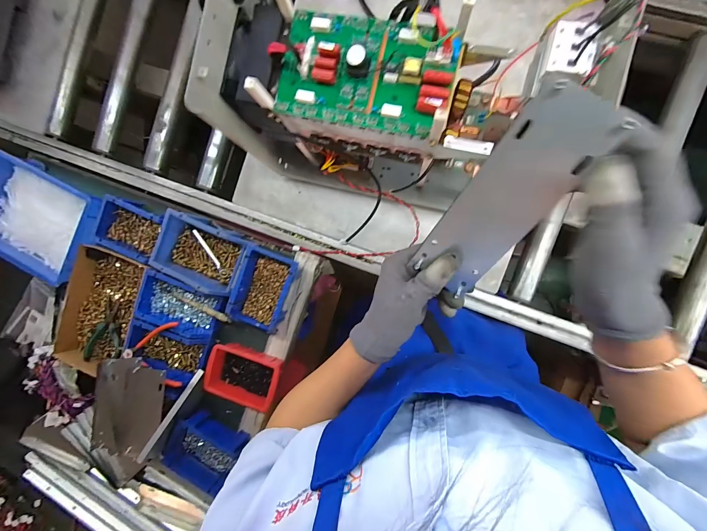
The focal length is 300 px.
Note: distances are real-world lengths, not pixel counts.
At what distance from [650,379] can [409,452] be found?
0.711 ft

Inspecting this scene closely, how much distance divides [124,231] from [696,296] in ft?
3.817

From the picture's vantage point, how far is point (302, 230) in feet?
2.140

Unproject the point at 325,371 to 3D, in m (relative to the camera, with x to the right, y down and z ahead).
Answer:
(-0.034, 0.128, 0.362)

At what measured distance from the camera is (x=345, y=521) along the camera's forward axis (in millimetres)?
201

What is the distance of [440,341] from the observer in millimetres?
460

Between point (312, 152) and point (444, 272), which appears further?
point (312, 152)

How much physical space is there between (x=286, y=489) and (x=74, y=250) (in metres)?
0.695

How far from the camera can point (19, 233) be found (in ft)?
2.298

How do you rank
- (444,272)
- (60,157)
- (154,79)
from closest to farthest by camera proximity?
(444,272) < (60,157) < (154,79)

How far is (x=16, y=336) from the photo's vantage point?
764 millimetres

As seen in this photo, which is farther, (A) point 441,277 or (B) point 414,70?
(B) point 414,70

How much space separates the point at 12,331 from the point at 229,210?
0.649m

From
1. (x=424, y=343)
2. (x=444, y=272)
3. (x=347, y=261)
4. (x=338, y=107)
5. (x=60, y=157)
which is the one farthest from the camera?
(x=60, y=157)

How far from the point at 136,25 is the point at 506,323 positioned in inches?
42.70

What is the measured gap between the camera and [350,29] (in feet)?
1.228

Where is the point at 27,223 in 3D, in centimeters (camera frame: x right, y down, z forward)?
(-75.6, -9.7, 69.9)

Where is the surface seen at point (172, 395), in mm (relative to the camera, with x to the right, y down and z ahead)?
(-358, 257, 596)

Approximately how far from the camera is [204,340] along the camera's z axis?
63.3cm

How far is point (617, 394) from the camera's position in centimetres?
29.1

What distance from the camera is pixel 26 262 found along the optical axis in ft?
2.252

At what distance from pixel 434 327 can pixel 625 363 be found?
25.4 centimetres

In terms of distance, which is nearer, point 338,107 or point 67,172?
point 338,107
